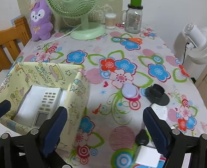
Between the purple plush at column 40, row 20 and the white block at column 148, row 154, the one lying at greater depth is the purple plush.
The distance between the lens and the cotton-swab jar at column 110, row 21 is 50.4 cm.
The depth offset of the yellow cartoon-print box at column 79, row 92 relative to the spot at pixel column 183, row 137 is 14.6 cm.
Between the spot at pixel column 132, row 62 and the white plug at column 160, row 110, the one that lies farther from the camera is the spot at pixel column 132, row 62.
